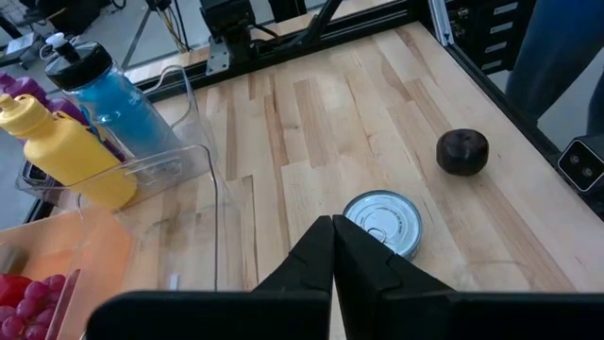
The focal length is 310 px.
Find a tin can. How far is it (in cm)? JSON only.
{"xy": [380, 211], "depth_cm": 33.6}
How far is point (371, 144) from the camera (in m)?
0.437
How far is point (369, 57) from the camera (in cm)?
56.7
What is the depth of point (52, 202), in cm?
49.3
